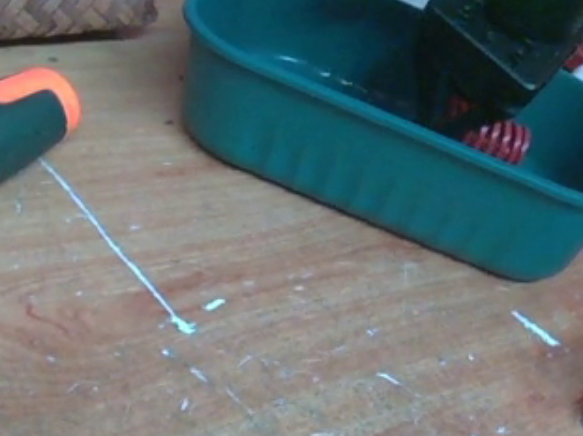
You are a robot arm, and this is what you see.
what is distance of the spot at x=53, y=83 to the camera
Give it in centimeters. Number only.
32.7

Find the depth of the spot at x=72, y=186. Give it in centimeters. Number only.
33.2

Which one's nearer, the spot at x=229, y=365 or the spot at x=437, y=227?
spot at x=229, y=365

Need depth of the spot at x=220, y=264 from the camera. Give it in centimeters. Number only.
31.9

